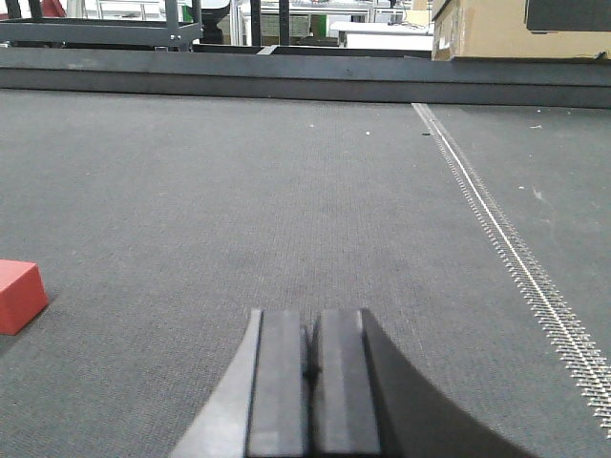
[request] What distance is the dark grey mat near (285, 191) from the camera at (centimetres)? Roughly is fine. Spell it out.
[reply] fifty-one centimetres
[request] Distance from camera: which is greater, the cardboard box near (486, 30) or the surface at (346, 257)?
[reply] the cardboard box near (486, 30)
[request] The cardboard box near (486, 30) from the dark grey mat near (285, 191), distance (centimetres)? Roughly is fine. Spell it out.
[reply] fifty-four centimetres
